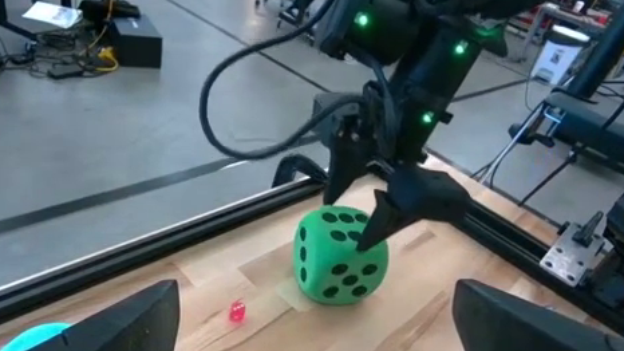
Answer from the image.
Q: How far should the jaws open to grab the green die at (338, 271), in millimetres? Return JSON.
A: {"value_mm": 100}
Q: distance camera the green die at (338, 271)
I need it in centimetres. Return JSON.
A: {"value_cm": 43.2}
